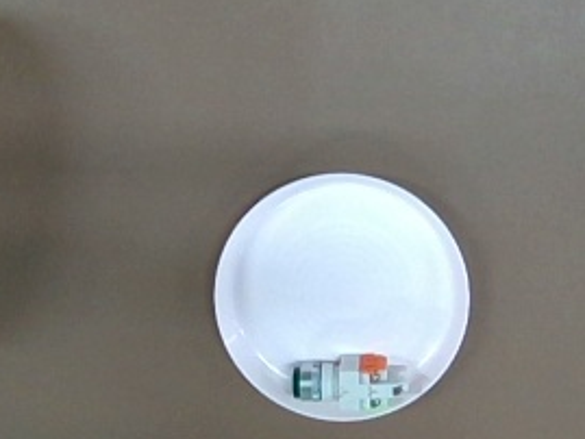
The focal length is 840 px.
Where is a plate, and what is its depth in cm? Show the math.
Position in the image: (342, 264)
Opposite edges: (216, 297), (468, 297)
Apparent size = 468 - 216 = 252 px
Real size ≈ 18.4 cm
Depth = focal length × real size / apparent size = 840 × 18.4 / 252 = 61.3 cm
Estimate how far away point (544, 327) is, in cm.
62.7
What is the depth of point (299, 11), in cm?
60.6
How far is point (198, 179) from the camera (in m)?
0.624
